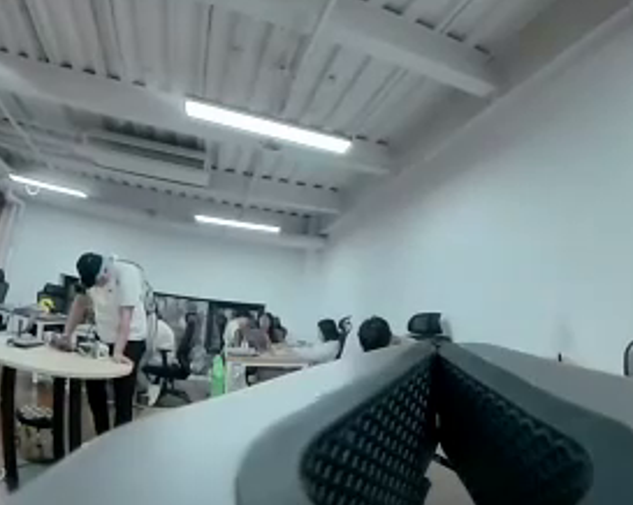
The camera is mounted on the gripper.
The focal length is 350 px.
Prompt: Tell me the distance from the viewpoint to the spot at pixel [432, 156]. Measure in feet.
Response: 10.3 ft

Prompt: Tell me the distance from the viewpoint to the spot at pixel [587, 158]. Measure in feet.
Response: 5.0 ft

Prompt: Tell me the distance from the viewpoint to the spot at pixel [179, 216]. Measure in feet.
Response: 18.2 ft

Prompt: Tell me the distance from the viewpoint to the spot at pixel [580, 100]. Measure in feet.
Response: 5.1 ft

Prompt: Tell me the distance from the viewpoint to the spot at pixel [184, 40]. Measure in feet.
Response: 8.3 ft

